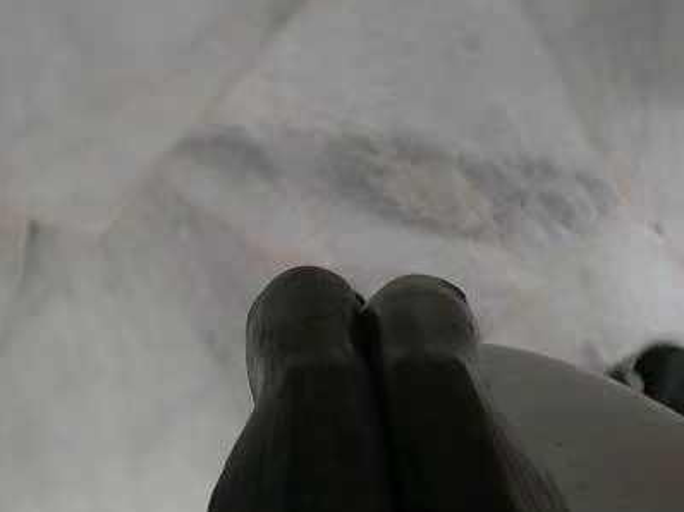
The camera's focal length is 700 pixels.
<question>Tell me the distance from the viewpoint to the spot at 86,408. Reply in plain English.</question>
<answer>It's roughly 24.6 inches from the lens.</answer>
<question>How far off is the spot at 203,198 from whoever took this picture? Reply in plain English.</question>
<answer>I'd say 24.4 inches.</answer>
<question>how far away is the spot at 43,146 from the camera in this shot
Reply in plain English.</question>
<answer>Depth: 24.1 inches.</answer>
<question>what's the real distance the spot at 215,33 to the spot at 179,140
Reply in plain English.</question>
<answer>Just about 3.9 inches.</answer>
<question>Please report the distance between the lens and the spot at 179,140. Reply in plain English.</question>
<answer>The camera is 24.3 inches from the spot at 179,140.</answer>
